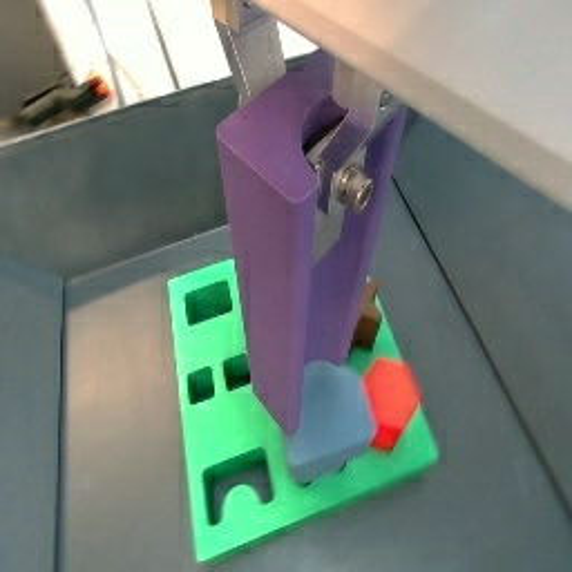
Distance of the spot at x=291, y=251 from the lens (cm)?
Roughly 12.2cm.
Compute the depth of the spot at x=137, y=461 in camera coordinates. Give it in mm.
Roughly 380mm from the viewpoint.
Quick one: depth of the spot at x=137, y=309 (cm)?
I'd say 46.0cm.
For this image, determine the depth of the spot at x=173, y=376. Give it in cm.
About 42.0cm.
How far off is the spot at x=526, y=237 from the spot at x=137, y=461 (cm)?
Somewhere around 47.5cm.
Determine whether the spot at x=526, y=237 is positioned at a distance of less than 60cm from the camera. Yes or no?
yes
